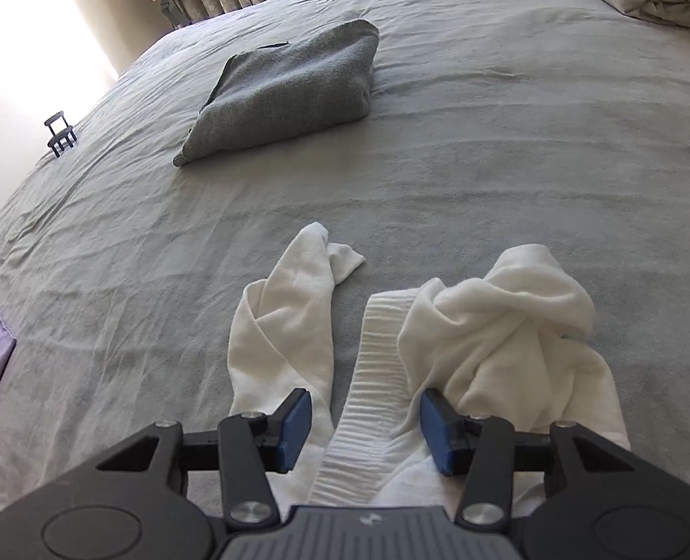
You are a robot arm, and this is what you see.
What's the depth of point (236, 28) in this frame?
94.7 cm

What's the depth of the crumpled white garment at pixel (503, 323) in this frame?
11.8 cm

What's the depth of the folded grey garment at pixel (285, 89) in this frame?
33.0 cm

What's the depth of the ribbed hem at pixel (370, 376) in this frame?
15.1 cm

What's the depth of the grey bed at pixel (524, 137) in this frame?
26.0 cm

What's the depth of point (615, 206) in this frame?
19.7 cm

